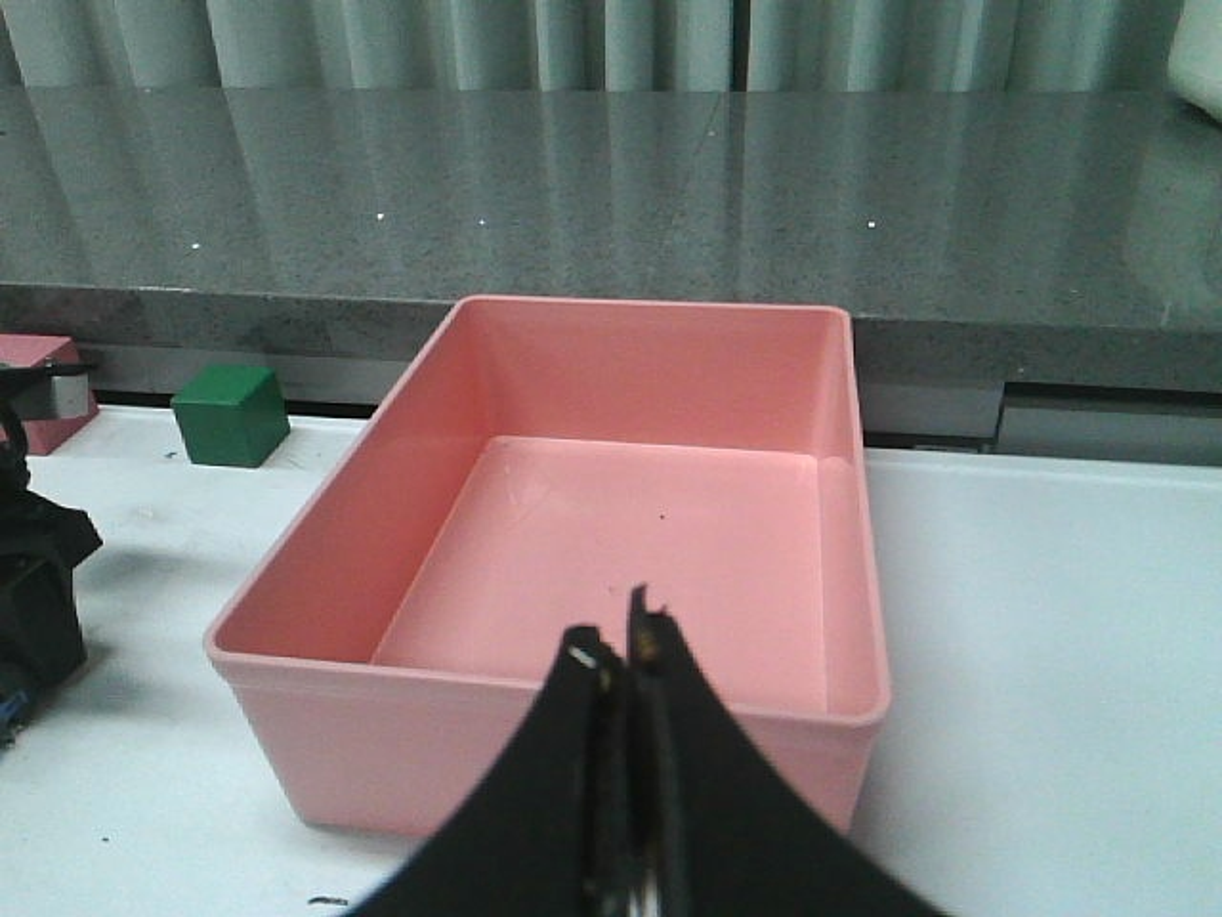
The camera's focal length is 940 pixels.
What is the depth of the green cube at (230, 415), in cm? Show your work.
Physical size ≈ 6.7 cm
Opposite edges: (230, 365), (230, 465)
Size in pixels = 465 - 365 = 100 px
Distance from the camera = focal length · physical size / size in pixels = 940 · 6.7 / 100 = 63.0 cm
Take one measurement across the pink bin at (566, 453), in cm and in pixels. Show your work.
Physical size ≈ 23.8 cm
Opposite edges: (261, 568), (872, 559)
Size in pixels = √((872 - 261)² + (568 - 559)²) = 611 px
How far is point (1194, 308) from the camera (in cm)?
56.1
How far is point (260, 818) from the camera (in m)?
0.393
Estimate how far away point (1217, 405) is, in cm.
57.2
